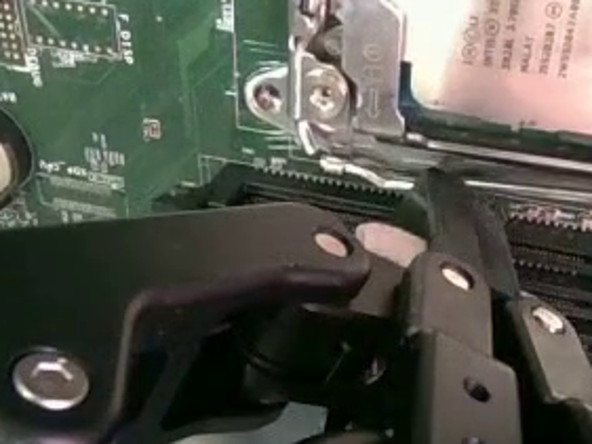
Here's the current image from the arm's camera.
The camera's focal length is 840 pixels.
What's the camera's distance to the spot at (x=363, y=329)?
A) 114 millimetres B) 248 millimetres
A
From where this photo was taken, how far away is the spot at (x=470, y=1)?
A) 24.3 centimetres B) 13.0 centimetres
B
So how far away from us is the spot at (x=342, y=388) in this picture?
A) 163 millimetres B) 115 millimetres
B
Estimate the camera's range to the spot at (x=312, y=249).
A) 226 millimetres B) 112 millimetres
B
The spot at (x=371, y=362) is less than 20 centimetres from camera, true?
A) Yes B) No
A
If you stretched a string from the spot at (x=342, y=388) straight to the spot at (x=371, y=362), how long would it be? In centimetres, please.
0.5 centimetres.
